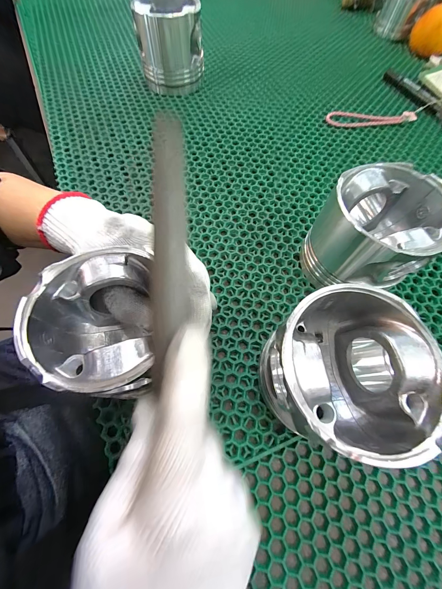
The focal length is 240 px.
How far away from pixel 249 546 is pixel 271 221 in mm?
268

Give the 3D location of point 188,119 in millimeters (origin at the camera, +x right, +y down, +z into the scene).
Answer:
(-48, -258, 355)

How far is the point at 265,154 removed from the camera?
1.071 ft

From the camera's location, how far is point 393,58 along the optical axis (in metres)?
0.452

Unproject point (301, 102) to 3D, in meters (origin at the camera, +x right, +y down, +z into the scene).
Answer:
(0.194, -0.460, 0.576)

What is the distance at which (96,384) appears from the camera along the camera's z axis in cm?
13.0

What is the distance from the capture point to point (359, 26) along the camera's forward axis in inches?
19.51

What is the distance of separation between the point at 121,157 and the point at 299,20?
64.0cm

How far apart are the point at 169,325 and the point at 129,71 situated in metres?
0.484

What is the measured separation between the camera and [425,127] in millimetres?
356

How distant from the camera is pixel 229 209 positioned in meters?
0.289

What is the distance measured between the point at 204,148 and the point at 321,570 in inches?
16.94

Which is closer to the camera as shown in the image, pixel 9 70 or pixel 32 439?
pixel 32 439

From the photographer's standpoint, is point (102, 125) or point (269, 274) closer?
point (269, 274)

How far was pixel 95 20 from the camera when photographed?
453 millimetres

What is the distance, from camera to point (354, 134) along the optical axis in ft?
1.142

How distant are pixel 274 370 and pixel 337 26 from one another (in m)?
0.772

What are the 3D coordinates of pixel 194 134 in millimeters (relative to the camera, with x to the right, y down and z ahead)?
(-37, -226, 341)

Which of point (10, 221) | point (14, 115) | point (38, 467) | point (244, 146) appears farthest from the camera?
point (14, 115)

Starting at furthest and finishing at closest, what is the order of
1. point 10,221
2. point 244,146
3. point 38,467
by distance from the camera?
point 244,146, point 38,467, point 10,221

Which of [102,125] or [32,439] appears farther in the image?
[102,125]

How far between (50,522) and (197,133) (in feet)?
1.522

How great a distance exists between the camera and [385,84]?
1.317ft
